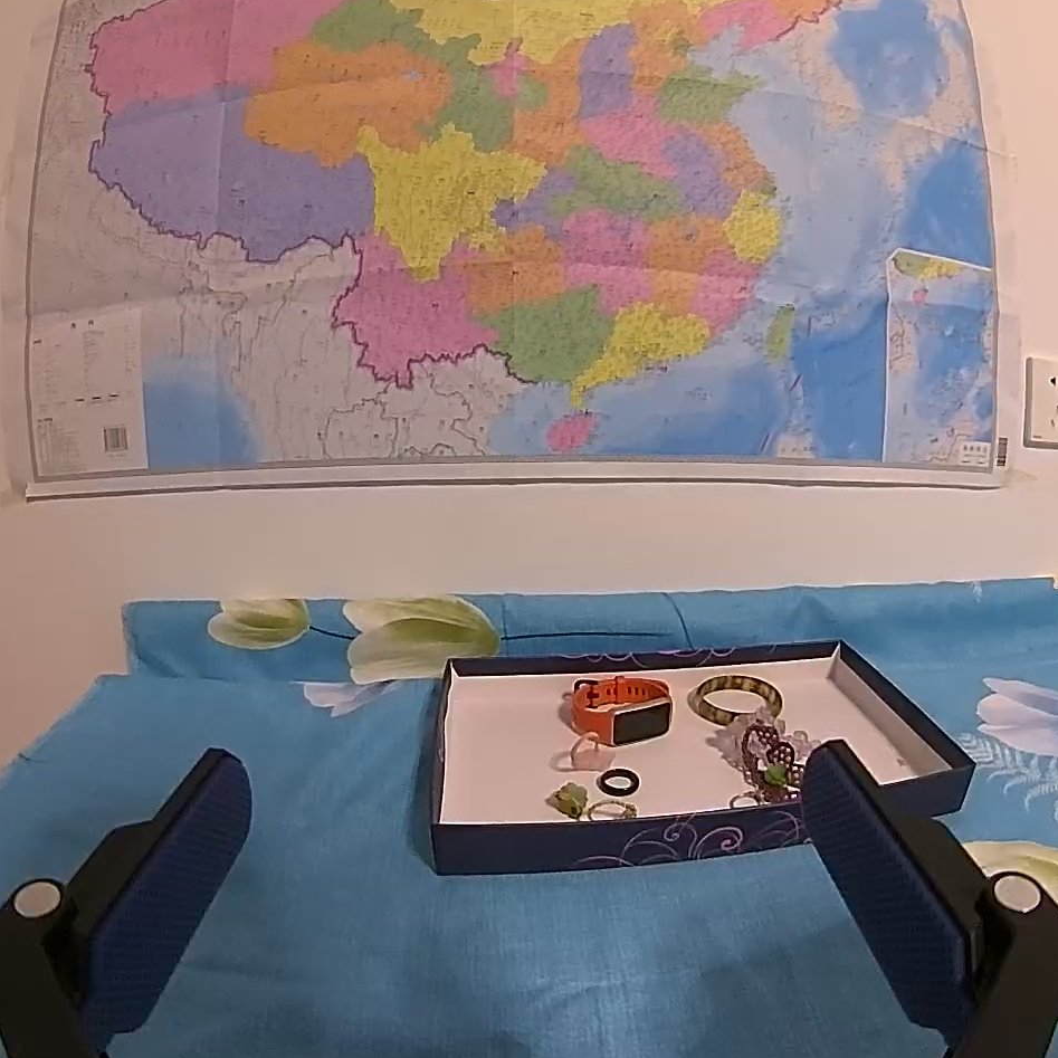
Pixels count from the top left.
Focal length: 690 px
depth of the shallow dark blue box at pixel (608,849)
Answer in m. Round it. 0.30m from the camera.
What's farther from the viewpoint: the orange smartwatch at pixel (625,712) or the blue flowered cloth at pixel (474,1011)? I'd go with the orange smartwatch.
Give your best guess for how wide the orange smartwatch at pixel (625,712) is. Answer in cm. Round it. Something like 6cm.
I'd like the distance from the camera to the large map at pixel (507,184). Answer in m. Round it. Somewhere near 0.47m.
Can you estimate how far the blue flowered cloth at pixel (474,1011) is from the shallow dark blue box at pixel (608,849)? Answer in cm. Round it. The distance is about 11cm.
